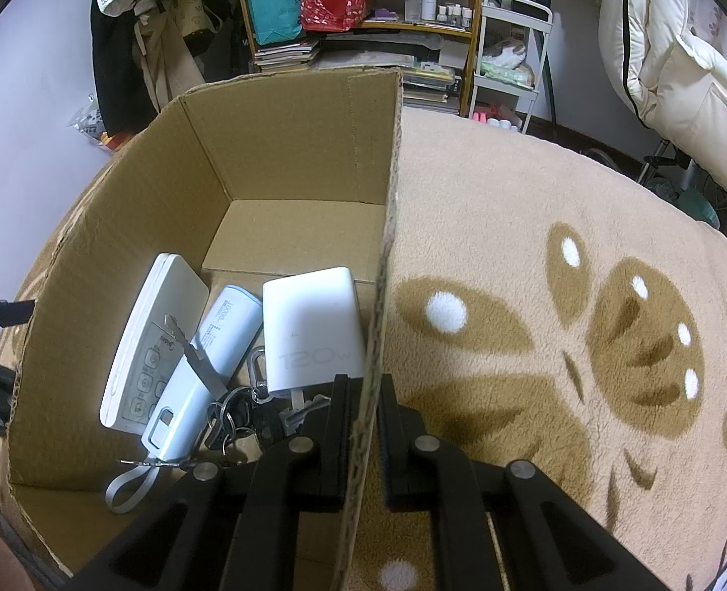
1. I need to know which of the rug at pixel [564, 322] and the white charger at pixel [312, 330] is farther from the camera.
The rug.
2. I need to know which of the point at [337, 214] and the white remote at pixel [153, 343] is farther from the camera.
The point at [337, 214].
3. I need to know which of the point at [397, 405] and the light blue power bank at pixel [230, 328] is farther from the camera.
The light blue power bank at pixel [230, 328].
